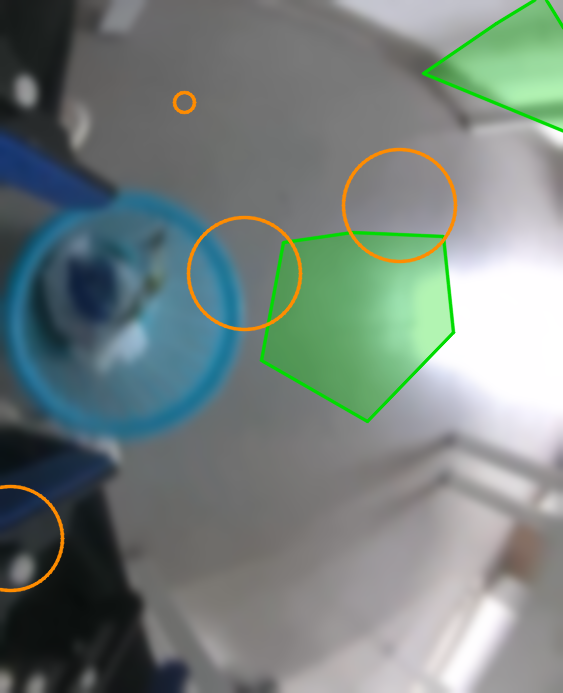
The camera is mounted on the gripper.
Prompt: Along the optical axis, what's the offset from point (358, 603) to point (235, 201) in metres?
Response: -0.568 m

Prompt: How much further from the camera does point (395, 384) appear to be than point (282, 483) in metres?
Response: 0.165 m

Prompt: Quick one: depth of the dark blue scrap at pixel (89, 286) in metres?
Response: 0.547 m

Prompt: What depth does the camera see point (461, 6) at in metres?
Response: 0.657 m

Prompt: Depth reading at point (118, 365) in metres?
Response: 0.623 m

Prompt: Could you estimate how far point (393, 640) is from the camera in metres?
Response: 1.647 m

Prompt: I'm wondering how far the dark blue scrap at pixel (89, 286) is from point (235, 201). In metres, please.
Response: 0.337 m

